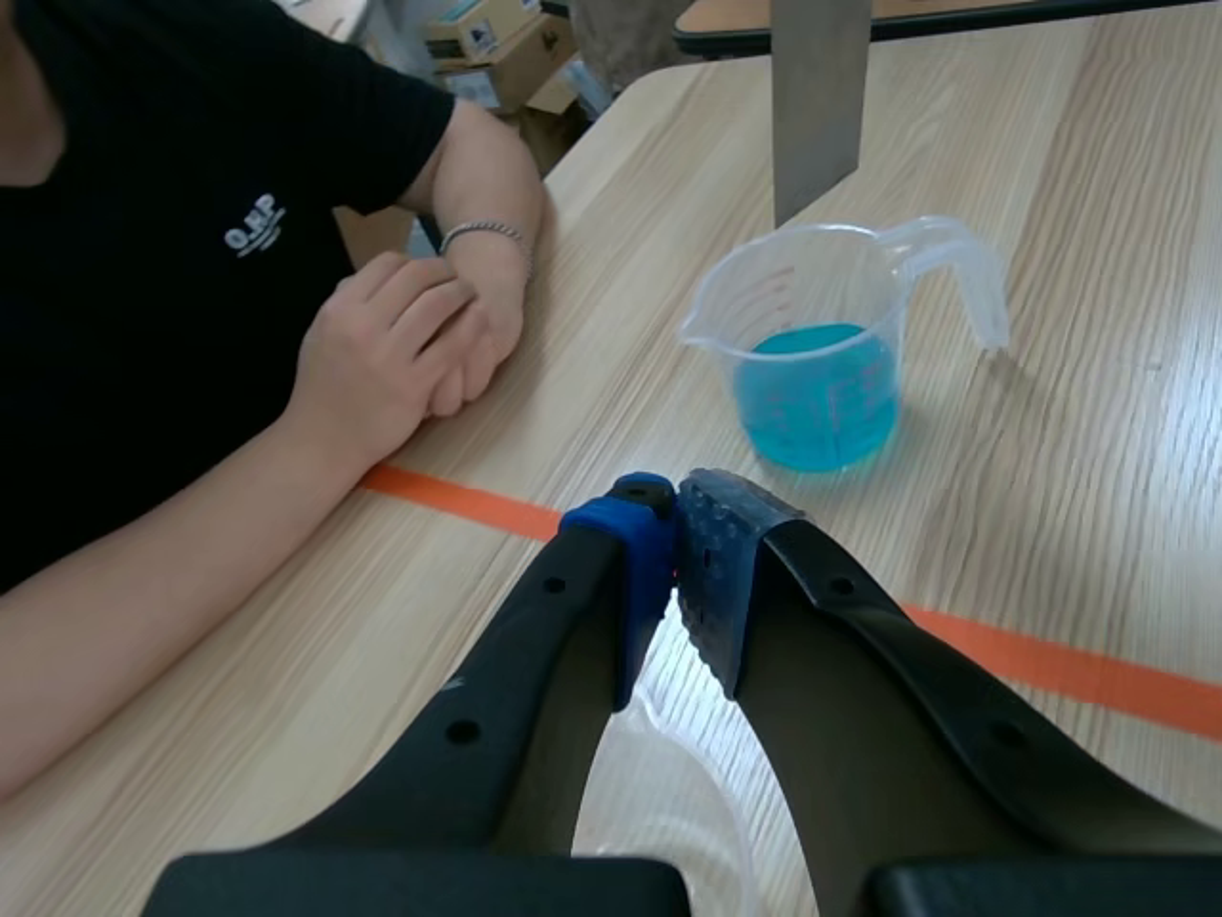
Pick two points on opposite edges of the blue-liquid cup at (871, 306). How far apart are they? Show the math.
Actual size ≈ 11.9 cm
Edges: (735, 397), (975, 237)
Apparent size = sqrt((975 - 735)^2 + (397 - 237)^2) = 288 px
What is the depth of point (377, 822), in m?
0.06
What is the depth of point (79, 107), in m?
0.47
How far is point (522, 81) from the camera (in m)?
2.10
